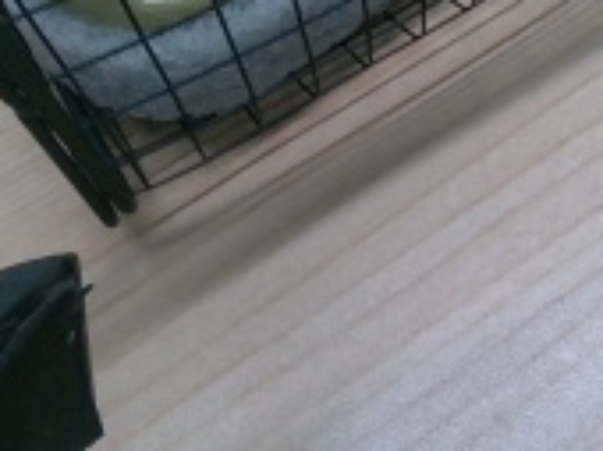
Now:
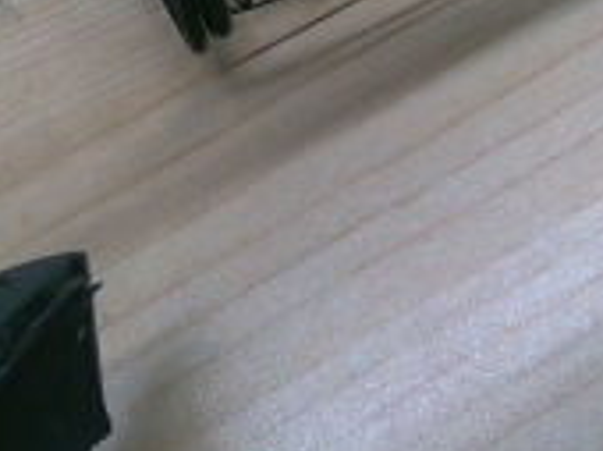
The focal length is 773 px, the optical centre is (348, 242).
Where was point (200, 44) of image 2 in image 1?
[112, 220]
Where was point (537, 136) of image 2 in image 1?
[386, 275]
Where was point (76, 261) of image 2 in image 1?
on the gripper
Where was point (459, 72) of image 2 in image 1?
[325, 224]
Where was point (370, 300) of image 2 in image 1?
[252, 421]
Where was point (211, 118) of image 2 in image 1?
[128, 276]
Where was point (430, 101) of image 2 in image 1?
[302, 250]
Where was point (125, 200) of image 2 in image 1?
hidden
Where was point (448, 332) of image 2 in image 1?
[313, 444]
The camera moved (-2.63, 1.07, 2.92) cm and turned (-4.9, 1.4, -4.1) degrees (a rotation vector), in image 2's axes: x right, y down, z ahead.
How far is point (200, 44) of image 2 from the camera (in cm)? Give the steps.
Same point in image 1: (112, 220)
Lens distortion: small
Corrected for the turn = (112, 220) rotated by (4.9, -1.4, 4.1) degrees = (94, 135)
Disparity in x = 94 − 200 = -106 px
Pixels from centre = 94 − 348 = -254 px
Depth = (focal length × move right − pixels from centre × move ahead) ÷ disparity = (773 × (-2.63) − (-254) × 2.92) ÷ (-106) = (-2032.99 − (-741.68)) ÷ (-106) = -1291.31 ÷ (-106) = 12.2 cm
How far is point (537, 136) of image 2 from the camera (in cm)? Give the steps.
Same point in image 1: (386, 275)
Lens distortion: small
Corrected for the turn = (386, 275) rotated by (4.9, -1.4, 4.1) degrees = (367, 211)
Disparity in x = 367 − 537 = -170 px
Pixels from centre = 367 − 348 = 19 px
Depth = (focal length × move right − pixels from centre × move ahead) ÷ disparity = (773 × (-2.63) − 19 × 2.92) ÷ (-170) = (-2032.99 − 55.48) ÷ (-170) = -2088.47 ÷ (-170) = 12.3 cm
